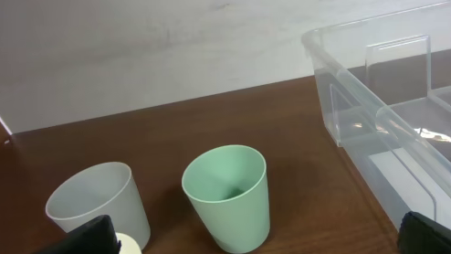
Let me know whether the mint cup at (225, 184) exceeds 4 centimeters in width. yes
Measure longest side of the mint cup at (225, 184). A rough figure will do. 10 centimeters
Of the container at (434, 72) and the mint cup at (225, 184), which has the smaller depth? the mint cup
